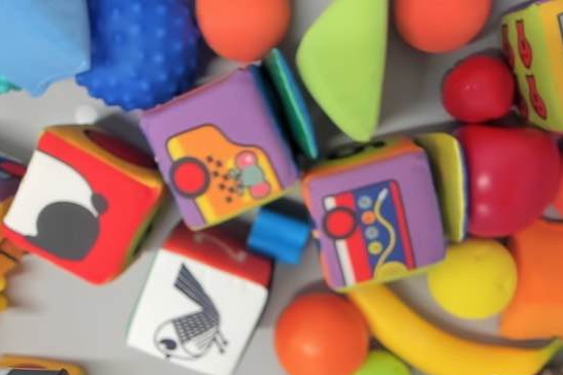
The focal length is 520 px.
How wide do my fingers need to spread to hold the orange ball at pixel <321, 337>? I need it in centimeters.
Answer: 6.9 centimetres
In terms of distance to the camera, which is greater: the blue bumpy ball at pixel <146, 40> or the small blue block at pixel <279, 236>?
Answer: The small blue block
